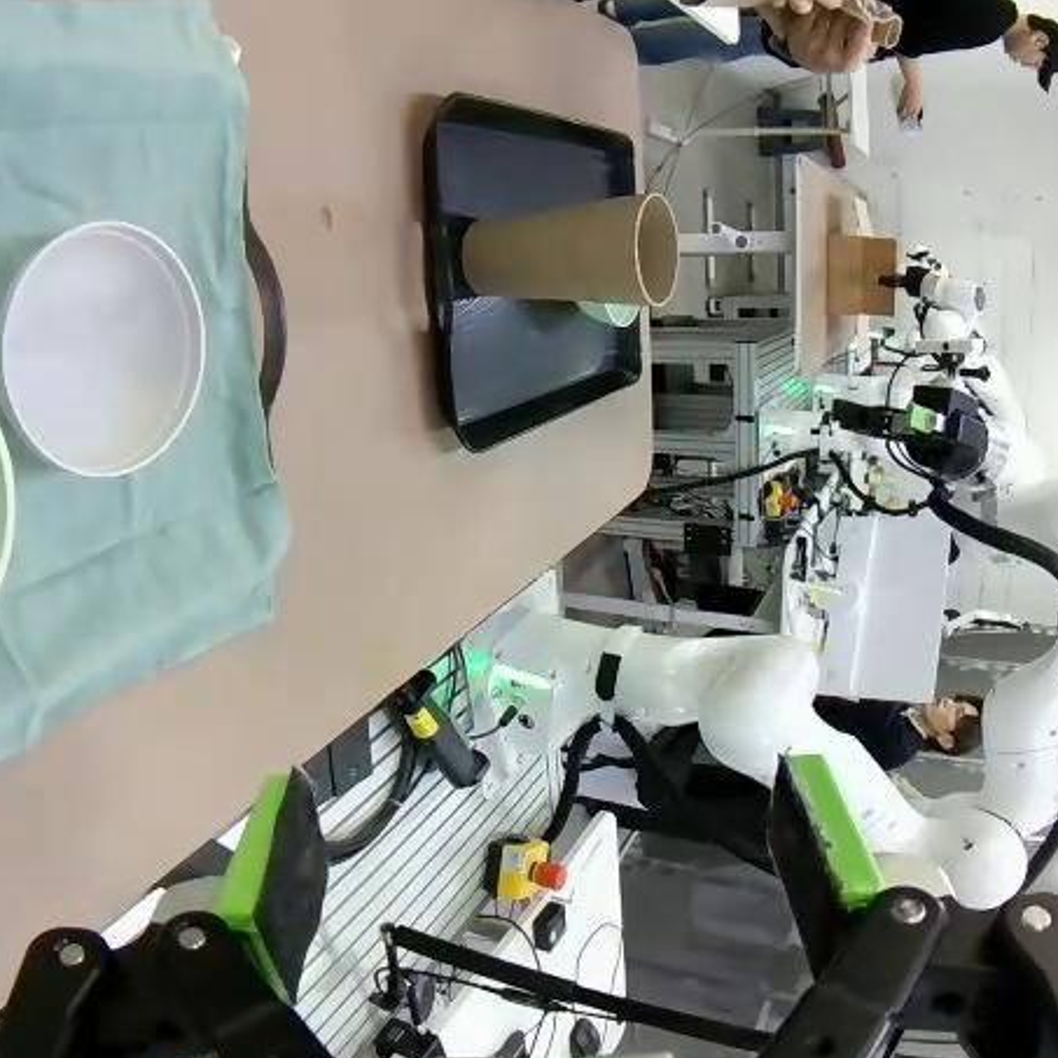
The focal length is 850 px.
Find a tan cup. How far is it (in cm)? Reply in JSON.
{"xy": [610, 251], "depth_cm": 58.6}
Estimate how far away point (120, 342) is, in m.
0.361
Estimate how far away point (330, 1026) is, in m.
0.799
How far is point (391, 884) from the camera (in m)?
0.899
